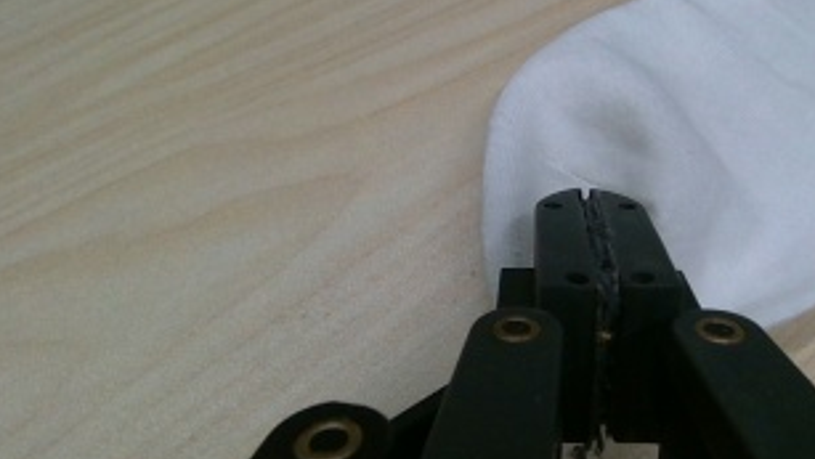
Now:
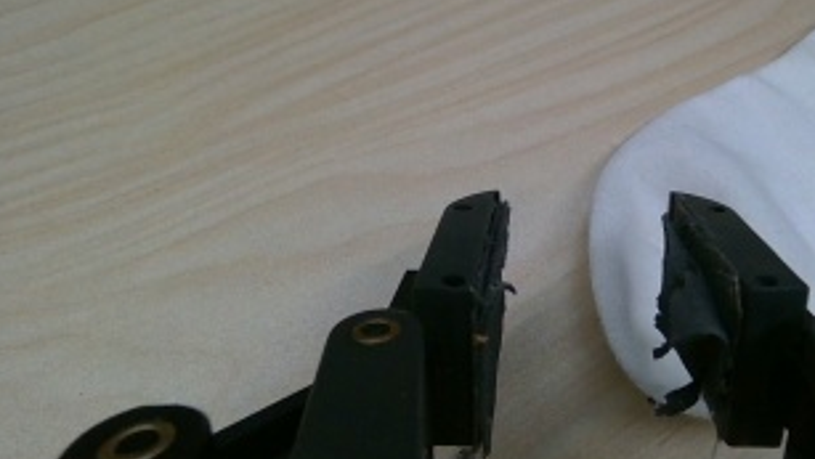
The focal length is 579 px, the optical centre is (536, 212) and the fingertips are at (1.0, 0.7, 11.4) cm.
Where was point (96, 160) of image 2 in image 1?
out of view
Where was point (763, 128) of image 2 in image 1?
[678, 47]
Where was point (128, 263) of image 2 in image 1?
out of view
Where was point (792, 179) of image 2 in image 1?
[709, 98]
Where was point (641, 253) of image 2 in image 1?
[539, 186]
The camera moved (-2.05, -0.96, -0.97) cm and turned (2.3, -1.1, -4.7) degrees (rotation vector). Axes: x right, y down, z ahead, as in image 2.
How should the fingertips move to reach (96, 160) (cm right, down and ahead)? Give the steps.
Same point in image 1: out of view, so can't triangulate
Depth ≈ 13.2 cm
Right of the camera ≈ -10.2 cm
Down from the camera ≈ -1.2 cm
Offset = (right, down, depth) − fingertips = (-10.2, -1.2, 13.2) − (1.0, 0.7, 11.4) = (-11.2, -1.9, 1.8) cm
Between the fingers? no
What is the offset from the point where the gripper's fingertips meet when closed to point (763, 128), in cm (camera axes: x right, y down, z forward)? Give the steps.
Same point in image 1: (678, 47)
Lens distortion: small
With the camera's turn undone = (678, 47) rotated by (-2.3, 1.1, 4.7) degrees = (700, 84)
Disparity in x = 700 − 763 = -63 px
Pixels from centre = 700 − 536 = 164 px
Depth = (focal length × move right − pixels from centre × move ahead) / disparity = (579 × (-2.05) − 164 × (-0.97)) / (-63) = (-1186.95 − (-159.08)) / (-63) = -1027.87 / (-63) = 16.3 cm
Right of the camera = (x − centre x) × depth / focal length = (763 − 536) × 16.3 / 579 = 6.4 cm
Down from the camera = (y − centre y) × depth / focal length = (128 − 212) × 16.3 / 579 = -2.4 cm
Offset = (right, down, depth) − fingertips = (6.4, -2.4, 16.3) − (1.0, 0.7, 11.4) = (5.4, -3.1, 4.9) cm
Between the fingers? no
